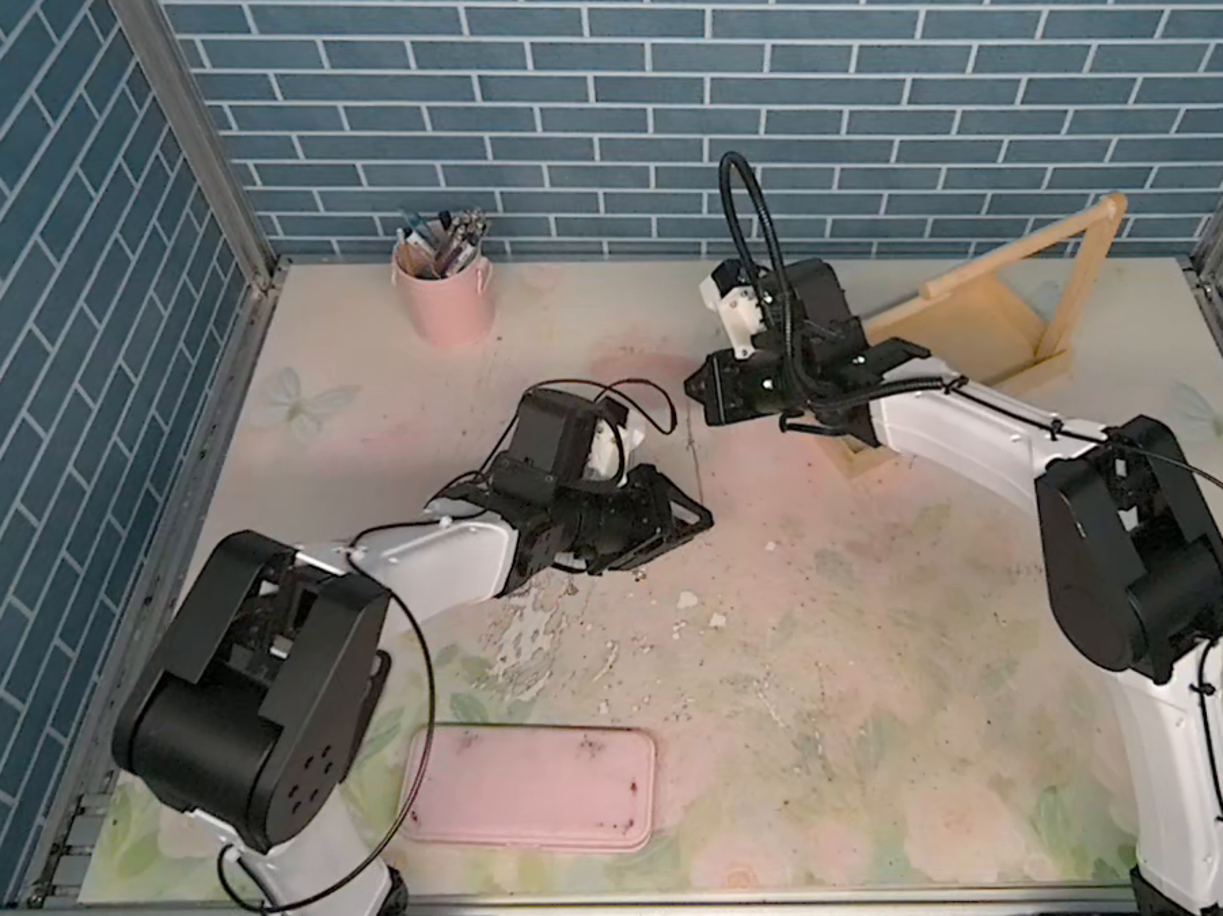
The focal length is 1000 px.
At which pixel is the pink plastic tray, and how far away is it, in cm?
(468, 786), 82.1 cm
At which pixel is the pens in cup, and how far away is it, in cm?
(449, 242), 102.1 cm
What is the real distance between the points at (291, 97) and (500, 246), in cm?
29.7
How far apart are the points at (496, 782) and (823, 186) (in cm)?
73.0
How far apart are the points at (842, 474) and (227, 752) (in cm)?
68.5
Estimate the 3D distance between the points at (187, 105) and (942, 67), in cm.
80.0
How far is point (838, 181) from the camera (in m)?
1.180
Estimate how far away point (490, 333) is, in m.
1.164
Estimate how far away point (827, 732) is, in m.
0.873
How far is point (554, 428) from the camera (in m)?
0.749
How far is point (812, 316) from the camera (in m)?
0.798
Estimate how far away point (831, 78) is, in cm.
107.1
